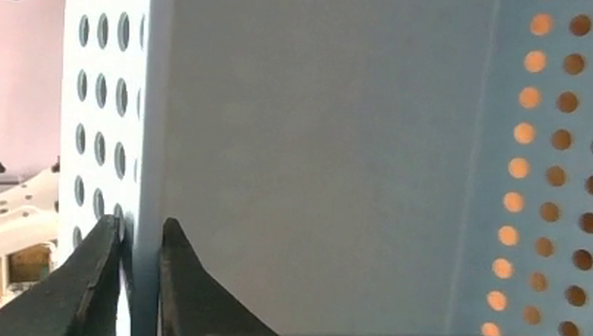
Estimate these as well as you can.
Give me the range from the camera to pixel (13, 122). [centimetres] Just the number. 87.2
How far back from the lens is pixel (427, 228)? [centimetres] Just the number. 27.5
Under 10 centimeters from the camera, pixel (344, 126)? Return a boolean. False
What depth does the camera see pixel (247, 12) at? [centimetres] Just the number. 21.2
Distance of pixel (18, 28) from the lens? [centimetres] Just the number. 78.8
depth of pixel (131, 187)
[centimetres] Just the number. 13.0
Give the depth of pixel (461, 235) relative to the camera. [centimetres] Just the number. 28.6
